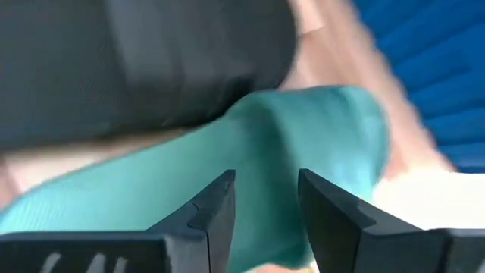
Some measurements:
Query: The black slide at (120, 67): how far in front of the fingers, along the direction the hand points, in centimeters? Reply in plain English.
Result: Moving straight along its axis, the tool tip reaches the level of the black slide at (120, 67) after 4.2cm.
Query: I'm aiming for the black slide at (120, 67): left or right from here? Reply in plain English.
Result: The lateral correction needed for the black slide at (120, 67) is to the left.
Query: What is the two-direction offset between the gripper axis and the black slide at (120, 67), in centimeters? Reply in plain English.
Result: Aligning the claw with the black slide at (120, 67) in gripper coordinates takes 8.0cm left and 4.5cm up.
